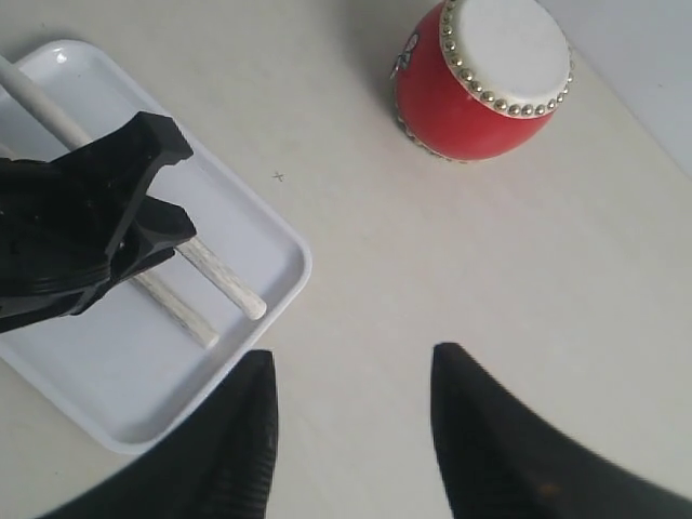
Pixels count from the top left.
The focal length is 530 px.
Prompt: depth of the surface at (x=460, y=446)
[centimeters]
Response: 9.6 cm

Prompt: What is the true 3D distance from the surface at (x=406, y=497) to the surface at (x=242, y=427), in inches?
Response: 14.0 in

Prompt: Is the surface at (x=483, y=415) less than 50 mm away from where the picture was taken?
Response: nope

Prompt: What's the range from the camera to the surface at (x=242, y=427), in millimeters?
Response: 88 mm

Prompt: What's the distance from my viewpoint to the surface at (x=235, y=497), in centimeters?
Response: 8.2 cm

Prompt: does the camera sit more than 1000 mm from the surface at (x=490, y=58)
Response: nope

